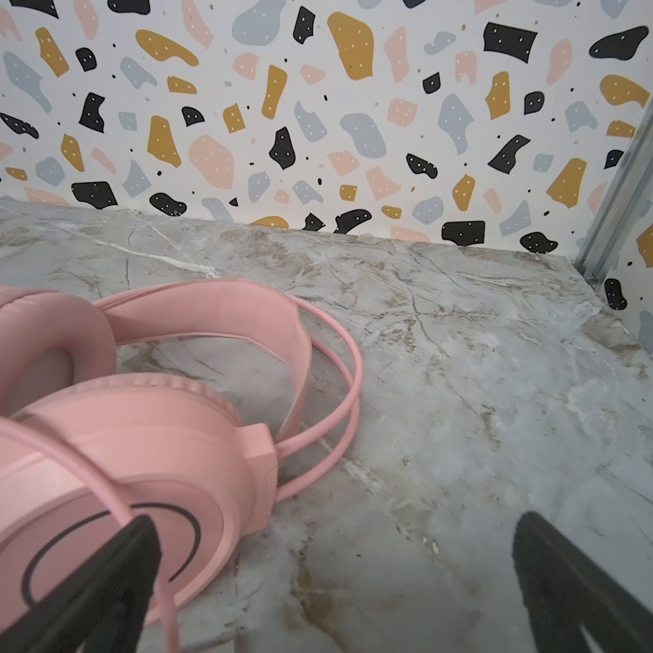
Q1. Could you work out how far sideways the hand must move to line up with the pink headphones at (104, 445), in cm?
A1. left by 7.4 cm

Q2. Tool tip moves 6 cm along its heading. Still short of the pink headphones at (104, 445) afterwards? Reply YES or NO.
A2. NO

